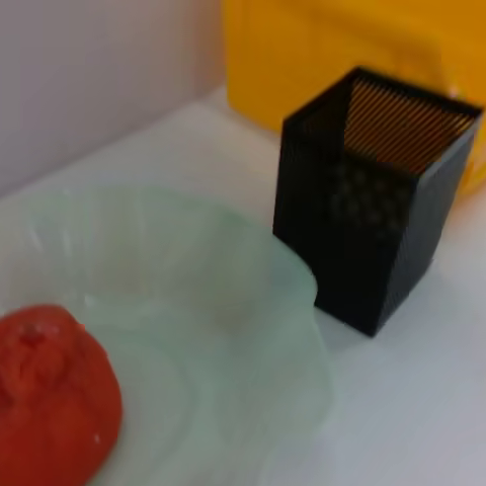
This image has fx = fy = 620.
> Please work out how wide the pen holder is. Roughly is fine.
My estimate is 9 cm.
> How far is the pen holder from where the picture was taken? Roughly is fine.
Approximately 29 cm.
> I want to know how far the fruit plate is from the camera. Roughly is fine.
Around 32 cm.
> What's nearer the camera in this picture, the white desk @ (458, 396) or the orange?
That would be the orange.
